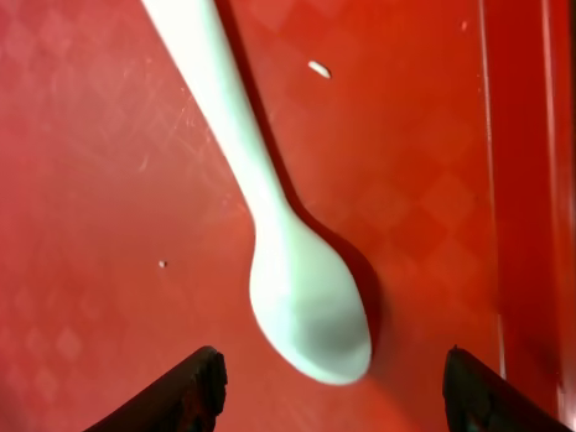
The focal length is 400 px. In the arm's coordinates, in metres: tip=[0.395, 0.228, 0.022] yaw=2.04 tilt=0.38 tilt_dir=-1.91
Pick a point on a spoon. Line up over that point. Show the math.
Spoon: at (280, 265)
Where the gripper would land: (353, 325)
Offset right in the picture ≈ -0.022 m
Offset up in the picture ≈ 0.017 m
Picture right, in the arm's axes = (cos(yaw), sin(yaw)) = (cos(2.04), sin(2.04)) = (-0.452, 0.892)
Picture up, in the arm's axes = (-sin(yaw), cos(yaw)) = (-0.892, -0.452)
Move = offset right × picture right + offset up × picture up = -0.022 × (-0.452, 0.892) + 0.017 × (-0.892, -0.452) = (-0.005, -0.027) m
Target = tip + move = (0.395, 0.228) + (-0.005, -0.027) = (0.390, 0.201) m
Length of the move = √((-0.005)² + (-0.027)²) = 0.027 m
Lined up already (within 0.02 m)? 0.027 ≥ 0.02, so no
